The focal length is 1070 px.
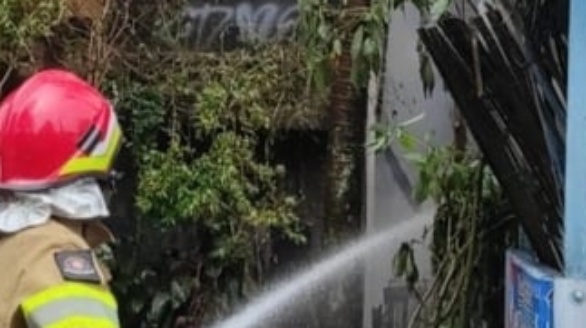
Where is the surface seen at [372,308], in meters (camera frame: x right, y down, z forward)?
(0.53, 0.98, 7.22)

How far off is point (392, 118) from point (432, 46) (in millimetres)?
2892

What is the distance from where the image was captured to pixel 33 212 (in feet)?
9.11

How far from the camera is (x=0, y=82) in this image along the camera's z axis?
21.7 ft

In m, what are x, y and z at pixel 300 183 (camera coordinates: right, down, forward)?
(0.05, 0.14, 7.47)

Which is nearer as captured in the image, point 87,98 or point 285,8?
point 87,98

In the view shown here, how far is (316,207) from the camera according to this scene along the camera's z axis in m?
7.40

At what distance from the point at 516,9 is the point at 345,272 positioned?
8.68 ft

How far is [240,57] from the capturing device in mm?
6958

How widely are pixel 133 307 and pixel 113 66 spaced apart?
5.23ft

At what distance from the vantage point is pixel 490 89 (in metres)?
4.54

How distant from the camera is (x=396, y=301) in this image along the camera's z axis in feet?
22.8

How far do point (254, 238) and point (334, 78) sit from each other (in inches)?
45.7

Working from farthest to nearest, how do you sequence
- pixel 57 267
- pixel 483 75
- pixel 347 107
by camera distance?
pixel 347 107
pixel 483 75
pixel 57 267

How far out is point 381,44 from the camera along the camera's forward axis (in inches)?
215

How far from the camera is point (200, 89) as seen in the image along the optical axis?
6.93 m

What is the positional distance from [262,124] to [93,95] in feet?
12.5

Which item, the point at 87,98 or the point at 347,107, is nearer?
the point at 87,98

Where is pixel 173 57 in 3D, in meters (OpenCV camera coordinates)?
(-0.80, -0.72, 7.16)

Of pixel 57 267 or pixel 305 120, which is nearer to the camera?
pixel 57 267

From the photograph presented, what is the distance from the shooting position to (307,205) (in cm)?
741

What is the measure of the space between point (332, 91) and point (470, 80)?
80.5 inches

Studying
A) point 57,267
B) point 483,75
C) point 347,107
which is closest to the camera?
point 57,267
